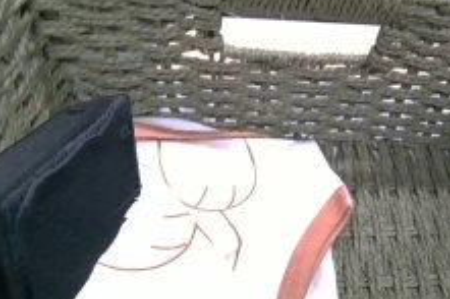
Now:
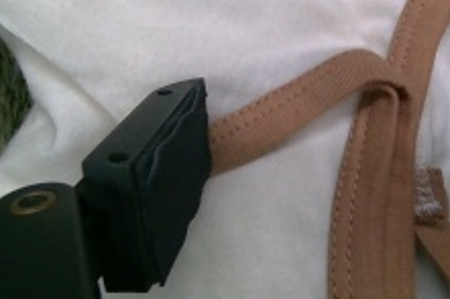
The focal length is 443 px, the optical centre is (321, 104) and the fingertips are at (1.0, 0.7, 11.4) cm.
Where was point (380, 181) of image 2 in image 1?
out of view
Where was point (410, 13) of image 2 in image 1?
[284, 286]
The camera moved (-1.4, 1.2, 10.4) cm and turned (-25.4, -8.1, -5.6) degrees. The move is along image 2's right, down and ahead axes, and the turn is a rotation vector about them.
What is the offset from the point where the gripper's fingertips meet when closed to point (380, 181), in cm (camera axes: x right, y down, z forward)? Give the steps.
Match in image 1: out of view, so can't triangulate
Depth ~ 10.1 cm
Right of the camera = (x - centre x) * depth / focal length = (380 - 321) * 10.1 / 443 = 1.3 cm
Down from the camera = (y - centre y) * depth / focal length = (181 - 104) * 10.1 / 443 = 1.8 cm
From the fingertips = (right, down, depth) - fingertips = (1.3, 1.8, 10.1) - (1.0, 0.7, 11.4) = (0.3, 1.1, -1.3) cm
Between the fingers? yes
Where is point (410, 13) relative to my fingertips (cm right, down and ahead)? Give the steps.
Match in image 1: (284, 286)
Lens distortion: small
With the camera's turn undone = (284, 286) rotated by (25.4, 8.1, 5.6) degrees = (341, 79)
Parallax in x = 341 - 410 = -69 px
Pixels from centre = 341 - 321 = 20 px
Depth = (focal length * move right - pixels from centre * move ahead) / parallax = (443 * (-1.4) - 20 * 10.4) / (-69) = (-620.2 - 208) / (-69) = -828.2 / (-69) = 12.0 cm
Right of the camera = (x - centre x) * depth / focal length = (410 - 321) * 12.0 / 443 = 2.4 cm
Down from the camera = (y - centre y) * depth / focal length = (13 - 104) * 12.0 / 443 = -2.5 cm
From the fingertips = (right, down, depth) - fingertips = (2.4, -2.5, 12.0) - (1.0, 0.7, 11.4) = (1.4, -3.2, 0.6) cm
Between the fingers? no
